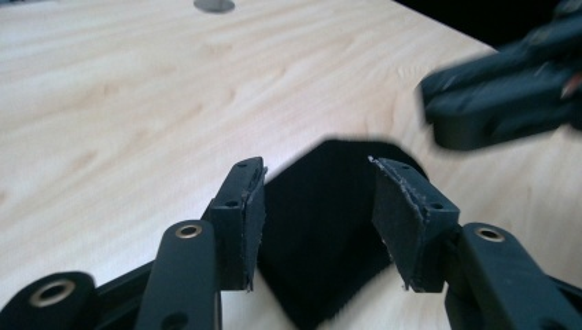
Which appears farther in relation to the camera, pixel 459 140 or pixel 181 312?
pixel 459 140

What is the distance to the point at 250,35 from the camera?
12.92 inches

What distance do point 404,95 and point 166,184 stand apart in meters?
0.232

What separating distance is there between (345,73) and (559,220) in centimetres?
21.3

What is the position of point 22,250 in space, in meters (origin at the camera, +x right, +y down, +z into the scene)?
(-0.139, 0.044, 0.154)

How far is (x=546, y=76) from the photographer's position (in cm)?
10.6

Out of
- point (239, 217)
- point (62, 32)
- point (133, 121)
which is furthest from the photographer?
point (62, 32)

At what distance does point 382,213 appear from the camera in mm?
96

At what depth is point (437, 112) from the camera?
4.40 inches

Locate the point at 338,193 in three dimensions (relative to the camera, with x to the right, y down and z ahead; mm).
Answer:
(32, 19, 202)

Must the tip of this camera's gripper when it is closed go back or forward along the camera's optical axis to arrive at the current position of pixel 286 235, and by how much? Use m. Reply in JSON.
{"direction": "forward", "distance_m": 0.063}

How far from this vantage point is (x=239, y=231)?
0.074 metres

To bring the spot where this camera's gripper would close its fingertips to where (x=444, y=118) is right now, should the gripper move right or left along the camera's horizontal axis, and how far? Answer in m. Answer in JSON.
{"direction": "right", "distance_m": 0.047}

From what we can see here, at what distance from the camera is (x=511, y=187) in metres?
0.232

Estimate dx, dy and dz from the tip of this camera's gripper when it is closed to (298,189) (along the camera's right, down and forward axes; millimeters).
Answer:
(-5, 8, 86)

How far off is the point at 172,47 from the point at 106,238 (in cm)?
20.3

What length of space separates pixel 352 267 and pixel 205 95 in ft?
0.588

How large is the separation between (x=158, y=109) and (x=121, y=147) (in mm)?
45

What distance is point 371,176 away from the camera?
21.6 cm

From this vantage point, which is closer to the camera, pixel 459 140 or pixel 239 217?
pixel 239 217

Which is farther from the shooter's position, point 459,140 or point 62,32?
point 62,32

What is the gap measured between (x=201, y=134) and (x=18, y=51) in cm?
18.6

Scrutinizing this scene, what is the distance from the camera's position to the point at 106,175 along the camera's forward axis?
18.9cm

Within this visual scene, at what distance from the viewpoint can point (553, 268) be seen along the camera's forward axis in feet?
0.621

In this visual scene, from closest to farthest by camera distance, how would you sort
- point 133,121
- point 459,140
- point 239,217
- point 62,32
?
point 239,217, point 459,140, point 133,121, point 62,32

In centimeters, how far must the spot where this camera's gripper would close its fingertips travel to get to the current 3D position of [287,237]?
7.3

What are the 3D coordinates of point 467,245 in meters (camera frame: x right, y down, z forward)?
(0.038, 0.017, 0.063)
